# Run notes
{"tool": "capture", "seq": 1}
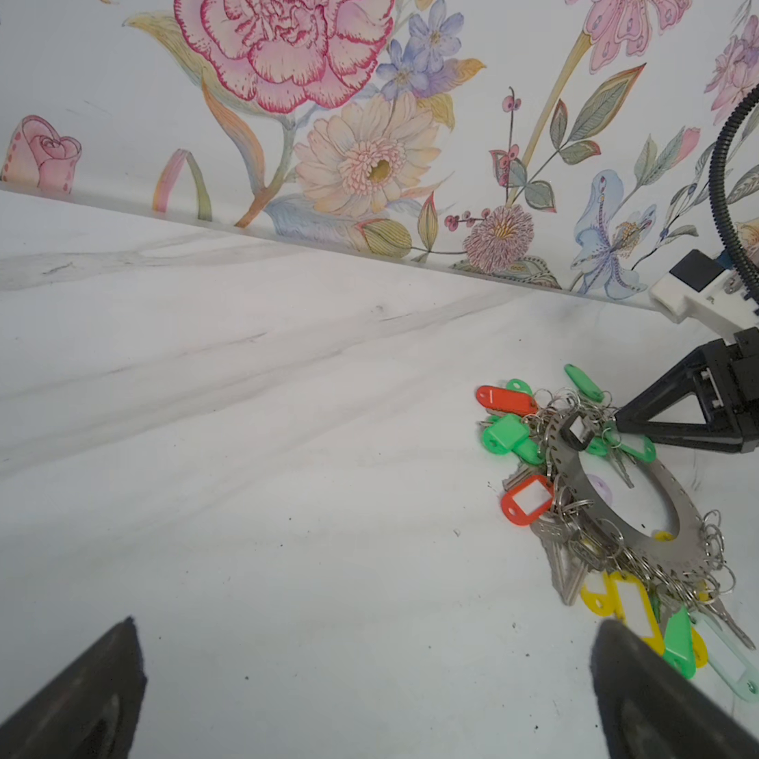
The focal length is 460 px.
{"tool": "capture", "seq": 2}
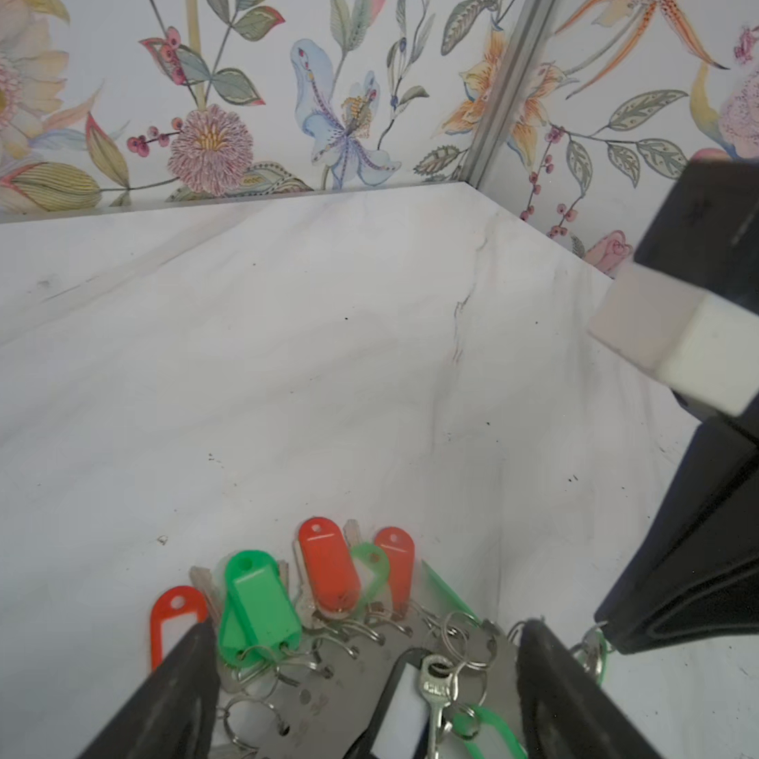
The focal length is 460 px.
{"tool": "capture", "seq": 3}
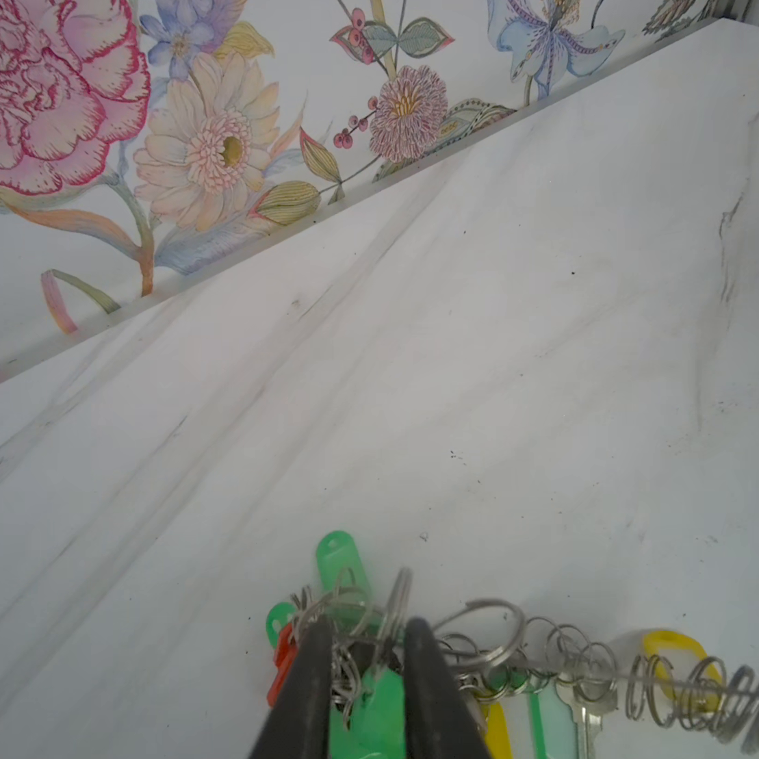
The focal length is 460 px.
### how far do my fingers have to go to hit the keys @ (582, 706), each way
3.7 in right, 4.6 in down and 2.3 in forward.

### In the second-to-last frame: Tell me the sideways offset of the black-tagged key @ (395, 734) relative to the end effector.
0.4 in right.

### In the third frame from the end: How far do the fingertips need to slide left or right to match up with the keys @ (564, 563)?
4.9 in right.

